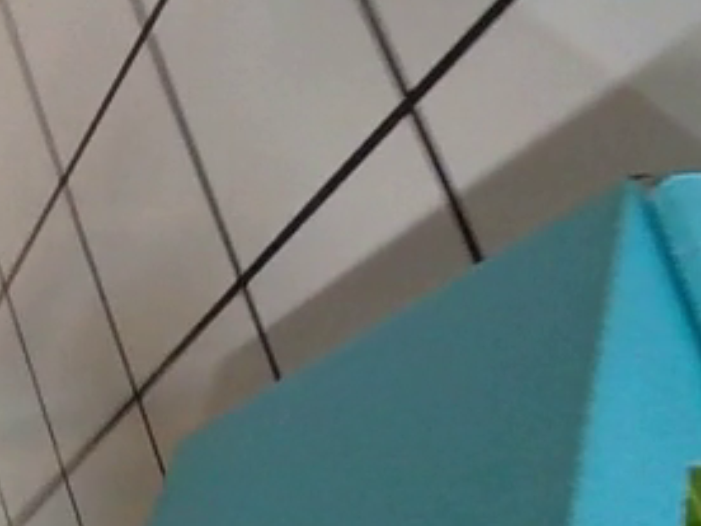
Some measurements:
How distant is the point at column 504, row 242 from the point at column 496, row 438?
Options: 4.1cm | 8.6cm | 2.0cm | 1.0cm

8.6cm

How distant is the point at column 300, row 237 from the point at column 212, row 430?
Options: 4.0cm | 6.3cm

6.3cm

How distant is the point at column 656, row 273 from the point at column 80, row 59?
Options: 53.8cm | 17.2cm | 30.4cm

30.4cm

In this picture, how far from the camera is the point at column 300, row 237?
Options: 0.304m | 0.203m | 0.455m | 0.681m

0.304m

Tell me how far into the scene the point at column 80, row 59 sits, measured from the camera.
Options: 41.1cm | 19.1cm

41.1cm

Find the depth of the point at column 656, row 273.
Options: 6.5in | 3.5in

6.5in

